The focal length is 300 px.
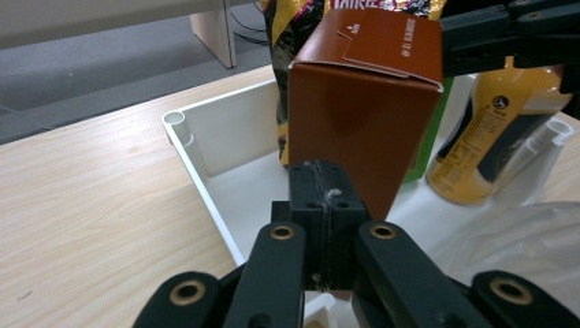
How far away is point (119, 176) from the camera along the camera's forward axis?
0.304m

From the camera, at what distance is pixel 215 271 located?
238 mm

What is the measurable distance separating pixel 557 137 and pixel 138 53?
81.38 inches

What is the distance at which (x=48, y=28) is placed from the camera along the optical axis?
1.172m

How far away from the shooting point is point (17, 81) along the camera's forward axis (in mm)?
1571

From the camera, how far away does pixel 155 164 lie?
31.6 cm

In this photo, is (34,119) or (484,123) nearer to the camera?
(484,123)

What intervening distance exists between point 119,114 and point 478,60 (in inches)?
15.25

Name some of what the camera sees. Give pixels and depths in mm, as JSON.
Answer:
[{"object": "box", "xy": [363, 115], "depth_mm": 102}]

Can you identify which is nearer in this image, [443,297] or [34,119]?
[443,297]

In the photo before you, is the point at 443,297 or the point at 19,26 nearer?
the point at 443,297

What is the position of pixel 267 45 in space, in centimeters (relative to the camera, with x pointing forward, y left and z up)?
(193.4, 13.9, 77.1)

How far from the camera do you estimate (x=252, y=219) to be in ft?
0.883

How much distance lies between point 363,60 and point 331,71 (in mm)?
10

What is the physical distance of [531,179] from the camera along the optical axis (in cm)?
25.3

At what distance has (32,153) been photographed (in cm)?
32.5

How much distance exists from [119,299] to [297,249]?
0.727 feet

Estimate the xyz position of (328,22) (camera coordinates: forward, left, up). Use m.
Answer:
(0.104, -0.014, 0.050)
